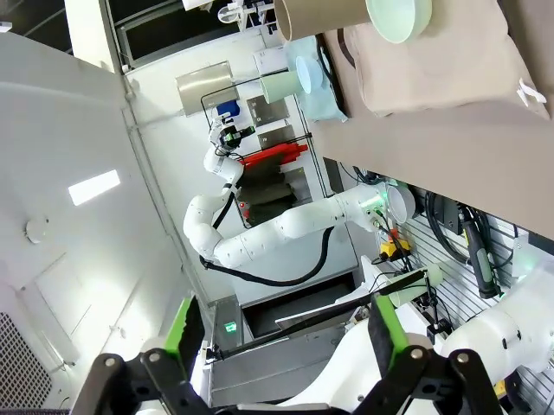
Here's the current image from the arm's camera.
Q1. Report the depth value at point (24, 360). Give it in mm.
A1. 1073 mm

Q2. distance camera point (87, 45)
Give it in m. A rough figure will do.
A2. 3.20 m

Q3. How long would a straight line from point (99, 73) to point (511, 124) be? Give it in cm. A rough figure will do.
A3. 398 cm

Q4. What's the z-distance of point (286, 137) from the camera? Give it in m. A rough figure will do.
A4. 4.62 m

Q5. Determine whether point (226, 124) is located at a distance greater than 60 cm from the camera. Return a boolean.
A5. True

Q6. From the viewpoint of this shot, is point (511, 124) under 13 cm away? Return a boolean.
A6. False

